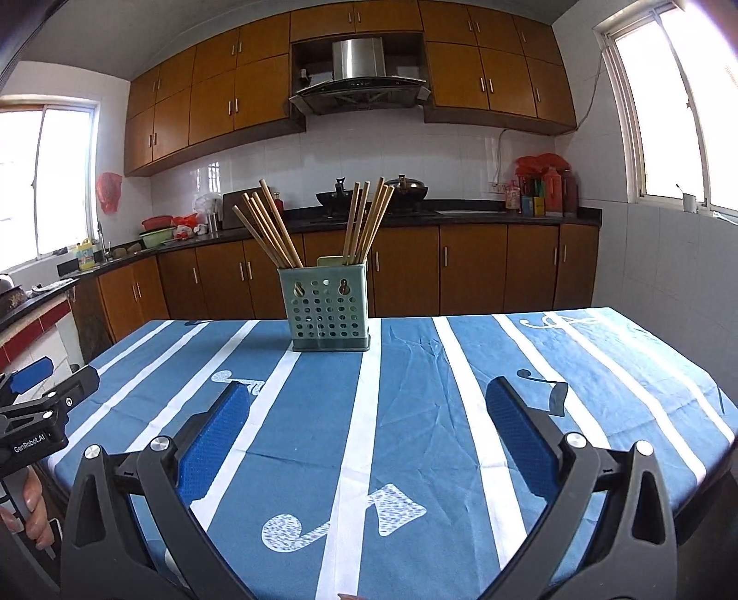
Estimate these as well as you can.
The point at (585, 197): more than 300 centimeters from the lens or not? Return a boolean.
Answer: False
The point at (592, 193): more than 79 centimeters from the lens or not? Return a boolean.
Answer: True
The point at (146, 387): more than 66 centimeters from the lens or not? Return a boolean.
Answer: False
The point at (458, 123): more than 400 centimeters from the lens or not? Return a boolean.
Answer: False
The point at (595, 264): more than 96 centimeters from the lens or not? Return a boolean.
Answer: True
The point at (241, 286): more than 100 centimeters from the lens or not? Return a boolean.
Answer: True
